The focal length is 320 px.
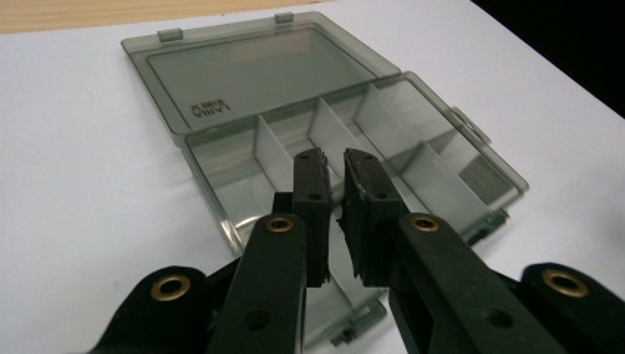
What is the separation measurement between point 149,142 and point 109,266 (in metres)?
0.088

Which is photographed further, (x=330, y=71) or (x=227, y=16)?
(x=227, y=16)

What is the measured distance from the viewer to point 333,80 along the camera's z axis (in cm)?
29.5

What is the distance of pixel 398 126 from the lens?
0.239m

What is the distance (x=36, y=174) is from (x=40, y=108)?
2.18 inches

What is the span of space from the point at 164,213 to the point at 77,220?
0.046 m

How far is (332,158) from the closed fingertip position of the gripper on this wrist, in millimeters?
127

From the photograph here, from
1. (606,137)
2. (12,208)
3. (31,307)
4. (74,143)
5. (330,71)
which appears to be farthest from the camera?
(606,137)

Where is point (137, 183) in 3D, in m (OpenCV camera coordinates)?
(-0.111, 0.004, 0.203)

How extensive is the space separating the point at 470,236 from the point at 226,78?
0.222m

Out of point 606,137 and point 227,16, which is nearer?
point 227,16

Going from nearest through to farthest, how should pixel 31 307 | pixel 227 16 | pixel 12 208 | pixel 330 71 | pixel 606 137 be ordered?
pixel 31 307 → pixel 12 208 → pixel 330 71 → pixel 227 16 → pixel 606 137

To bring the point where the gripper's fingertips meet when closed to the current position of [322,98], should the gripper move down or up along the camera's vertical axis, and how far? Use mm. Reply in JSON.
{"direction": "up", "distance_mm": 58}

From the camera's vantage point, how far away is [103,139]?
0.215 metres

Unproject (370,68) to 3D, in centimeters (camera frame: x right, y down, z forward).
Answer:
(5.4, -10.0, 29.5)

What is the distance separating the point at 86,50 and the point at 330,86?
20.3cm

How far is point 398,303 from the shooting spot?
0.065 m

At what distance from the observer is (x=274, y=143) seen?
0.643ft

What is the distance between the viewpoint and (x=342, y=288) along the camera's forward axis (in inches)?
7.48

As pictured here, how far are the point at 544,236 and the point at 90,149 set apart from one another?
343 mm

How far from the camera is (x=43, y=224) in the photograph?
17.6 centimetres

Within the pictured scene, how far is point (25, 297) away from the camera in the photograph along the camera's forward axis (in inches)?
6.13

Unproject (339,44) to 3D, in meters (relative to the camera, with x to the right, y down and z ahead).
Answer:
(0.027, -0.133, 0.322)

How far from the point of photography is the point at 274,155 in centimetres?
20.2

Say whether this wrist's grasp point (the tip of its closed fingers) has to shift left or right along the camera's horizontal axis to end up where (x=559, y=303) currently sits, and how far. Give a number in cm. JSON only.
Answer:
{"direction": "right", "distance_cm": 2.7}

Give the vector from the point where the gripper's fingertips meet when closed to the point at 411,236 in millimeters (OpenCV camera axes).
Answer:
(8, 9, -53)

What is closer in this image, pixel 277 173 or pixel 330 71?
pixel 277 173
